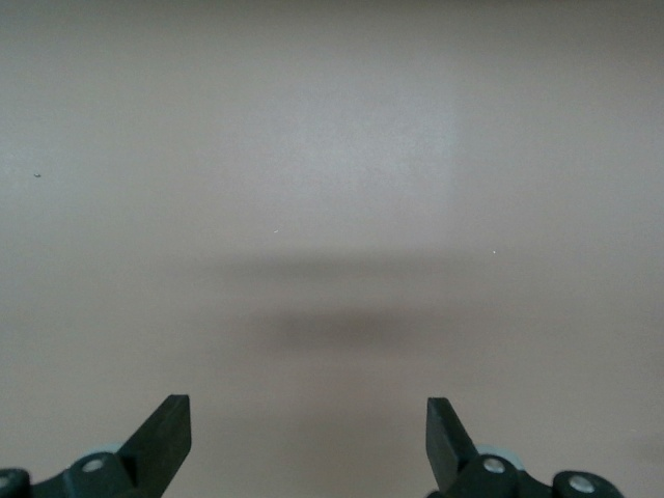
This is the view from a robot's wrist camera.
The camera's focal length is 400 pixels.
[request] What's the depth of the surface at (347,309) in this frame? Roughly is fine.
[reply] 0.51 m
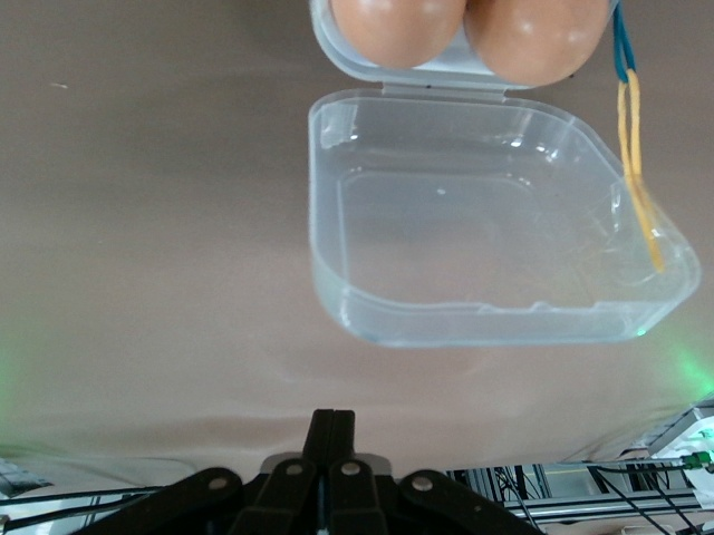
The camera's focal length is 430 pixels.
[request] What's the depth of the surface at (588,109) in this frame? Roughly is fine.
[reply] 0.21 m
